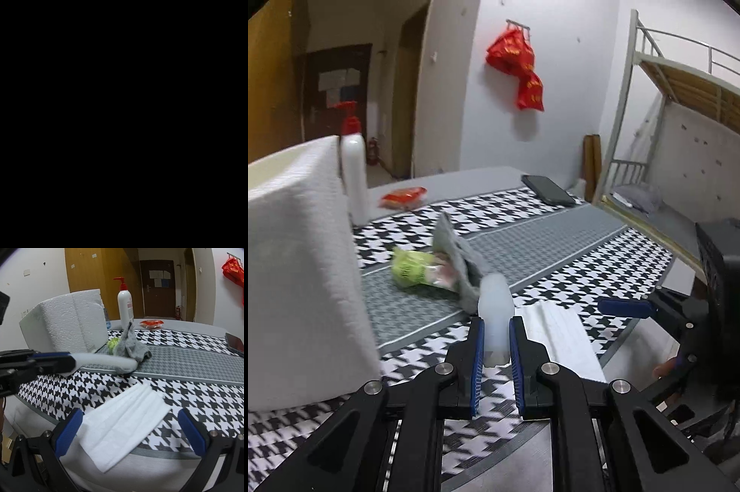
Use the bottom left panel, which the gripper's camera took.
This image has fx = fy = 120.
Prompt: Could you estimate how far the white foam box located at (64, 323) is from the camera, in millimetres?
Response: ~183 millimetres

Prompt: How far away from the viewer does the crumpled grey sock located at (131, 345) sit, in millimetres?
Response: ~197 millimetres

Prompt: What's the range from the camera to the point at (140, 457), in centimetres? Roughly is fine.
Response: ~10 centimetres

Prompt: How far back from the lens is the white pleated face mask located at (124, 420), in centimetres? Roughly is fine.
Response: ~13 centimetres

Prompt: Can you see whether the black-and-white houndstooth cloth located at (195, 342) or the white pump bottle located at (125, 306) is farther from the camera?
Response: the white pump bottle

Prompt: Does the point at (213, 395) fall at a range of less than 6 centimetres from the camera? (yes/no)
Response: no

